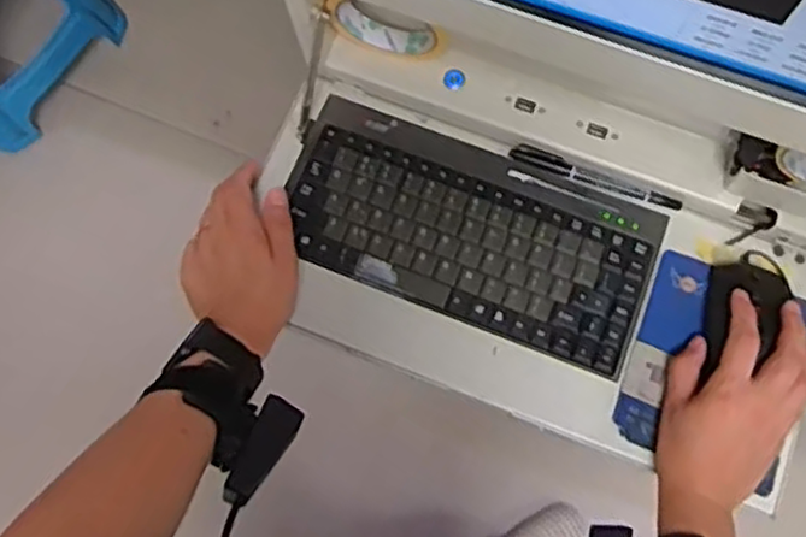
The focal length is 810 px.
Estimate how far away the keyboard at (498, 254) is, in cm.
64.3
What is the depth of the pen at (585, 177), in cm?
65.0
